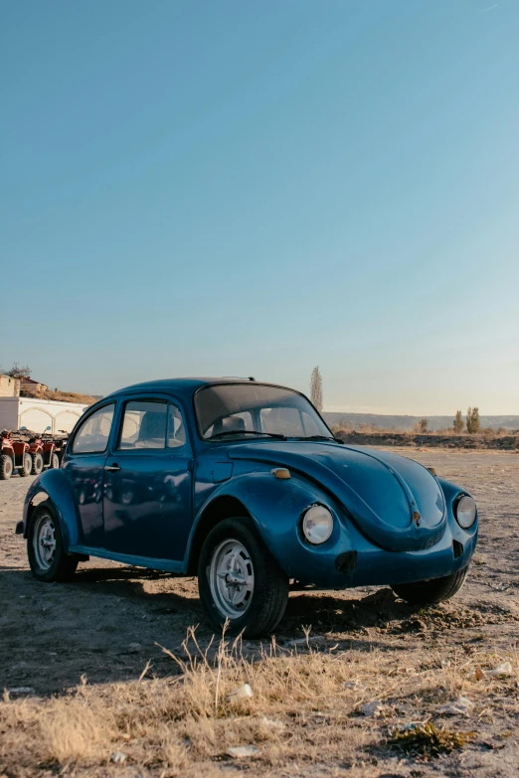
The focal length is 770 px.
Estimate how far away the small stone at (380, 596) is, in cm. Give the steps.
Edges: (360, 601), (396, 597)
Physical size ≈ 28.3 cm
Apparent size = sqrt((396 - 360)^2 + (601 - 597)^2) = 36 px
Depth = focal length * physical size / apparent size = 770 * 28.3 / 36 = 605.3 cm
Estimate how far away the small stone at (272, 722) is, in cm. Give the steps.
Edges: (259, 721), (285, 728)
Physical size ≈ 10.8 cm
Apparent size = sqrt((285 - 259)^2 + (728 - 721)^2) = 27 px
Depth = focal length * physical size / apparent size = 770 * 10.8 / 27 = 308.0 cm
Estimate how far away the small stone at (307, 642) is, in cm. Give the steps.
Edges: (284, 645), (324, 639)
Physical size ≈ 24.8 cm
Apparent size = sqrt((324 - 284)^2 + (645 - 639)^2) = 40 px
Depth = focal length * physical size / apparent size = 770 * 24.8 / 40 = 477.4 cm
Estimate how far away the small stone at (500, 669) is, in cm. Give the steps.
Edges: (486, 671), (512, 671)
Physical size ≈ 13.4 cm
Apparent size = 512 - 486 = 26 px
Depth = focal length * physical size / apparent size = 770 * 13.4 / 26 = 396.8 cm
